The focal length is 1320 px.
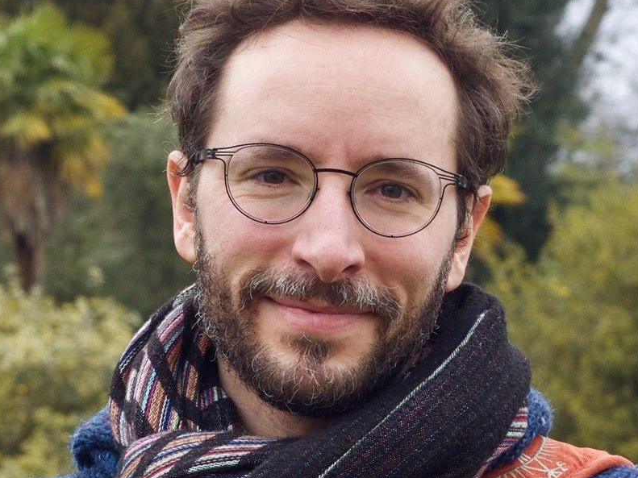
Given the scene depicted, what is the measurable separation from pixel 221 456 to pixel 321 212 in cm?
33

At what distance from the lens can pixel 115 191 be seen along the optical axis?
1780 centimetres

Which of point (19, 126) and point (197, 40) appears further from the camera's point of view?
point (19, 126)

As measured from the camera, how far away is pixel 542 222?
1881cm

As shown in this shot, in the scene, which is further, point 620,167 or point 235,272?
point 620,167

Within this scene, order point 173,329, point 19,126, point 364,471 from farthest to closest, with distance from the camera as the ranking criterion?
point 19,126
point 173,329
point 364,471

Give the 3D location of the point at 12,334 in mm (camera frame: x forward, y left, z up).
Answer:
(12089, 2804, -871)

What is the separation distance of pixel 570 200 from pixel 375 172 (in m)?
16.6

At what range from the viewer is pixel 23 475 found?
9915 millimetres

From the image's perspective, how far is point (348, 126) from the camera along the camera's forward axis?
170 centimetres

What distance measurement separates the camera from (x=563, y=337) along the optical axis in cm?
1044

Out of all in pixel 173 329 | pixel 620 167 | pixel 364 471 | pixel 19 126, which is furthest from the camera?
pixel 620 167

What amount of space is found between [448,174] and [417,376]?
29cm

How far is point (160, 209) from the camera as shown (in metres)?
17.6

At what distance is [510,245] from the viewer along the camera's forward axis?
52.3 ft

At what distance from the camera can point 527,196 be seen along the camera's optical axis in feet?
60.8

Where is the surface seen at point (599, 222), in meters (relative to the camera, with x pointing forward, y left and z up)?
(10.90, -2.31, 0.14)

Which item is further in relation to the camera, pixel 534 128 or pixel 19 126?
pixel 534 128

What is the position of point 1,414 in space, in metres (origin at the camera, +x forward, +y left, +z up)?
(11.18, 2.69, -1.49)

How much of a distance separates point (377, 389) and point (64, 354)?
382 inches

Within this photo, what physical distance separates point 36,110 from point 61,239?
12.4 ft

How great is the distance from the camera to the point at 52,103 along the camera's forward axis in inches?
604

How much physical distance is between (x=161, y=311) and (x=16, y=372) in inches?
378
